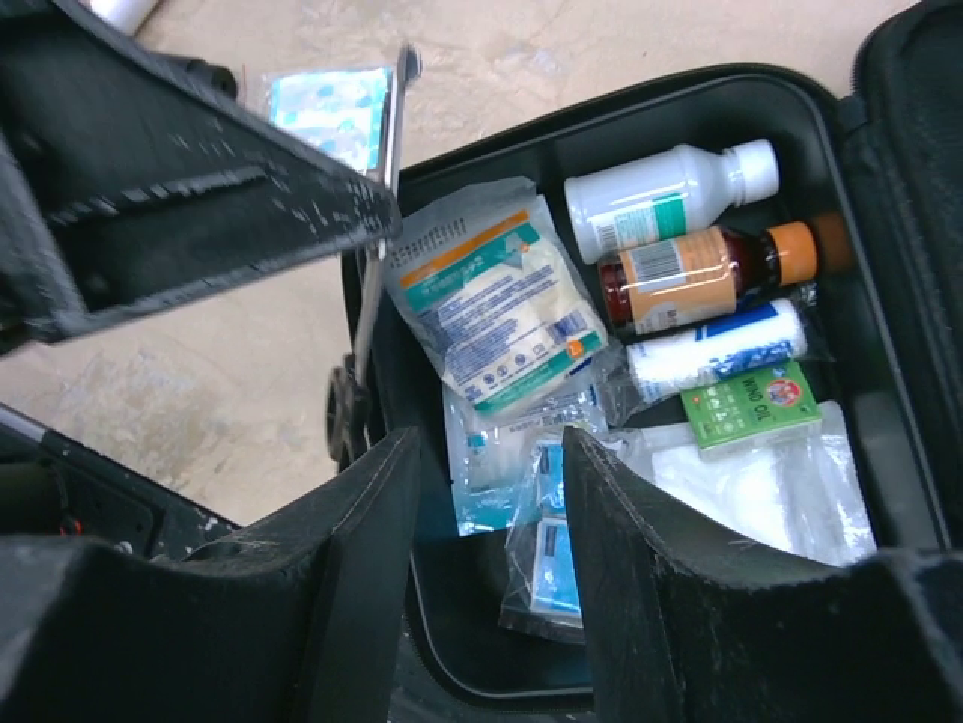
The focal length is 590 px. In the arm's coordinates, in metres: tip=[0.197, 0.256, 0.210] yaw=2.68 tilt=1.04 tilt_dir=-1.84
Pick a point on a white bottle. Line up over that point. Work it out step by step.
White bottle: pixel (670, 195)
Where the gripper would land: (598, 446)
Gap right in the picture ~ 0.045 m
Gap up in the picture ~ 0.119 m
Picture right, in the arm's axes = (cos(yaw), sin(yaw)) = (cos(2.68), sin(2.68)) = (-0.895, 0.445)
Picture up, in the arm's axes = (-sin(yaw), cos(yaw)) = (-0.445, -0.895)
Move = gap right * picture right + gap up * picture up = 0.045 * (-0.895, 0.445) + 0.119 * (-0.445, -0.895) = (-0.093, -0.086) m
New position = tip + move = (0.197, 0.256) + (-0.093, -0.086) = (0.104, 0.170) m
Length of the move = sqrt((-0.093)**2 + (-0.086)**2) = 0.127 m
Lined up to begin with (within 0.02 m)? 0.127 >= 0.02, so no
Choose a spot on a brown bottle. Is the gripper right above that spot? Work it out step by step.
Brown bottle: pixel (686, 279)
Where the gripper would land: (598, 446)
Gap right in the picture ~ 0.051 m
Gap up in the picture ~ 0.078 m
Picture right, in the arm's axes = (cos(yaw), sin(yaw)) = (cos(2.68), sin(2.68)) = (-0.895, 0.445)
Picture up, in the arm's axes = (-sin(yaw), cos(yaw)) = (-0.445, -0.895)
Move = gap right * picture right + gap up * picture up = 0.051 * (-0.895, 0.445) + 0.078 * (-0.445, -0.895) = (-0.080, -0.047) m
New position = tip + move = (0.197, 0.256) + (-0.080, -0.047) = (0.117, 0.209) m
Length of the move = sqrt((-0.080)**2 + (-0.047)**2) = 0.093 m
Lined up (within 0.02 m)? 0.093 >= 0.02, so no
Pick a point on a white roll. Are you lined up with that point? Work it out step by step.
White roll: pixel (757, 338)
Where the gripper would land: (598, 446)
Gap right in the picture ~ 0.081 m
Gap up in the picture ~ 0.050 m
Picture right, in the arm's axes = (cos(yaw), sin(yaw)) = (cos(2.68), sin(2.68)) = (-0.895, 0.445)
Picture up, in the arm's axes = (-sin(yaw), cos(yaw)) = (-0.445, -0.895)
Move = gap right * picture right + gap up * picture up = 0.081 * (-0.895, 0.445) + 0.050 * (-0.445, -0.895) = (-0.095, -0.009) m
New position = tip + move = (0.197, 0.256) + (-0.095, -0.009) = (0.102, 0.247) m
Length of the move = sqrt((-0.095)**2 + (-0.009)**2) = 0.095 m
Lined up (within 0.02 m)? 0.095 >= 0.02, so no
